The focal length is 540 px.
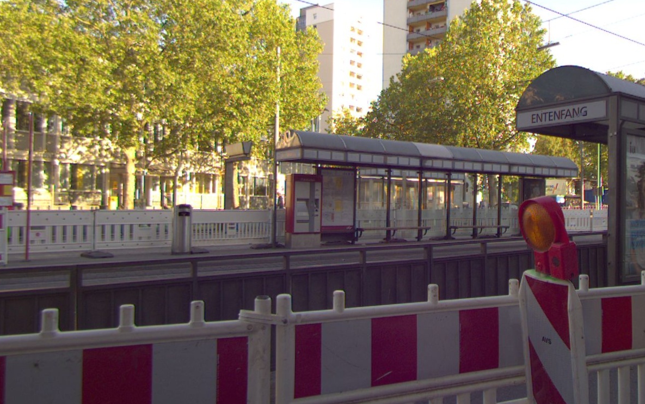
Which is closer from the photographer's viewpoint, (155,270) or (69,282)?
(69,282)

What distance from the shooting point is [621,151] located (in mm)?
6327

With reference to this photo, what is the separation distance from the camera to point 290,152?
14.0 meters

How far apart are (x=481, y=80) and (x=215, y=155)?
1005 inches

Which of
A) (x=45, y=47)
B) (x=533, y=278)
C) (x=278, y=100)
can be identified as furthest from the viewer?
(x=278, y=100)

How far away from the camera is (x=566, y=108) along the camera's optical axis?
687 cm

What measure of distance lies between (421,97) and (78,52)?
31.4 meters

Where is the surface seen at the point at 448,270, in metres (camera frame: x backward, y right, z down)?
(-4.99, 1.20, 0.62)

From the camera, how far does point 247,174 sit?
5518 cm

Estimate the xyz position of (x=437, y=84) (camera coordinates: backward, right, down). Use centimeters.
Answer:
(-5333, 1173, -1149)

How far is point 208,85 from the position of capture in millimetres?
41428

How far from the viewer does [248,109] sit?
1334 inches

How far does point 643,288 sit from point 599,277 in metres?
0.96

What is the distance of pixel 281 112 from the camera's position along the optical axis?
41250mm

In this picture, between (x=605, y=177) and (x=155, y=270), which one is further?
(x=155, y=270)

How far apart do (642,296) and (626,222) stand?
3.46 feet

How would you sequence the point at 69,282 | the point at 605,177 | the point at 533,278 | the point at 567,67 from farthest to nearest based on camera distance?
the point at 69,282
the point at 567,67
the point at 605,177
the point at 533,278

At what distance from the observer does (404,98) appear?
55552 millimetres

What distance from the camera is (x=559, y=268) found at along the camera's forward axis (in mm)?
5829

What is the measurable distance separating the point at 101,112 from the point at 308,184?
23937 millimetres

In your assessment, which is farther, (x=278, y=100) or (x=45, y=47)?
(x=278, y=100)

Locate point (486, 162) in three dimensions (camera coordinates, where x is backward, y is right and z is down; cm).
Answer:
(-1708, 539, -125)

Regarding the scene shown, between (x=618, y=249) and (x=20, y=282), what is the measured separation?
9.43 meters
